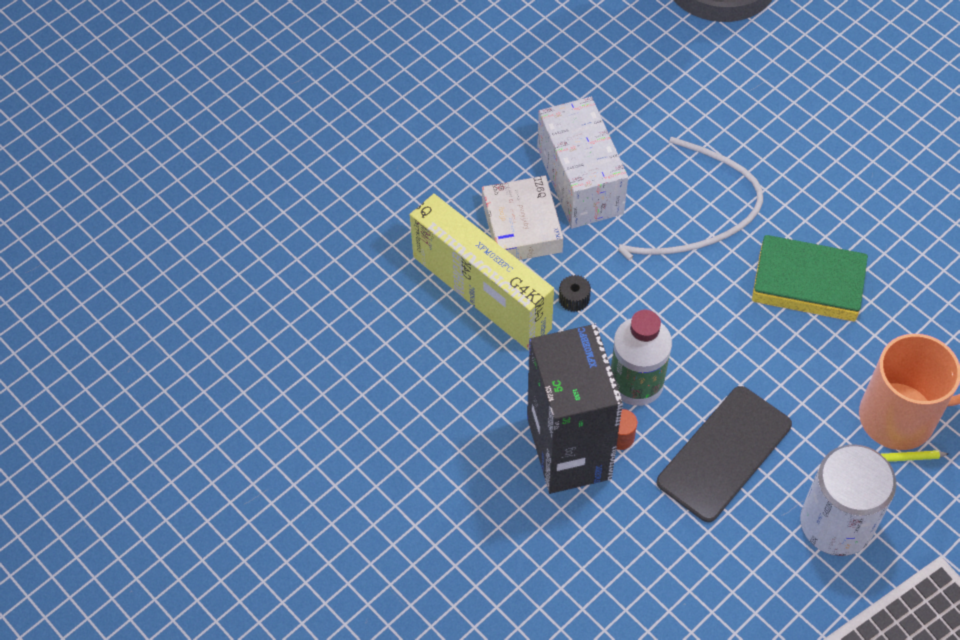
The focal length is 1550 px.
* **viewer distance to the can @ (x=847, y=499) (meters):** 1.46
* **viewer distance to the box @ (x=481, y=271) (meters):** 1.63
* **camera-to-gear @ (x=574, y=293) distance (meters):** 1.68
* **distance camera to the surface at (x=644, y=390) (meters):** 1.61
* **Euclidean distance the box @ (x=481, y=271) to the gear @ (x=574, y=293) (meters):** 0.12
* **d(the surface at (x=702, y=445), the can @ (x=847, y=499)) (meters):** 0.19
